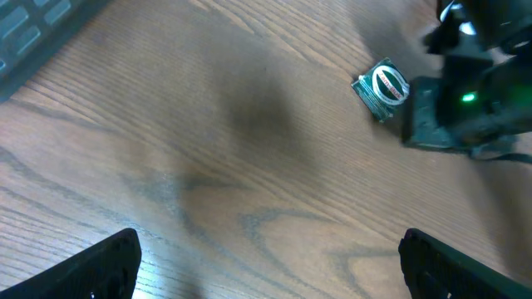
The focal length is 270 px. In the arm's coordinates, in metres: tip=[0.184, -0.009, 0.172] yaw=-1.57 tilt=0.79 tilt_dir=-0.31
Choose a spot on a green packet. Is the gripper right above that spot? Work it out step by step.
Green packet: pixel (381, 86)
Spot straight below the gripper: (211, 234)
Gap right in the picture: about 0.195 m
Gap up in the picture: about 0.179 m
Picture right, in the arm's axes = (cos(yaw), sin(yaw)) = (cos(-1.57), sin(-1.57)) = (0.001, -1.000)
Picture up, in the arm's axes = (-sin(yaw), cos(yaw)) = (1.000, 0.001)
Move = gap right * picture right + gap up * picture up = 0.195 * (0.001, -1.000) + 0.179 * (1.000, 0.001) = (0.179, -0.195) m
Target = tip + move = (0.184, -0.009) + (0.179, -0.195) = (0.363, -0.204) m
Distance to move = sqrt(0.179^2 + (-0.195)^2) = 0.265 m
Lined up (within 0.02 m)? 0.265 >= 0.02, so no
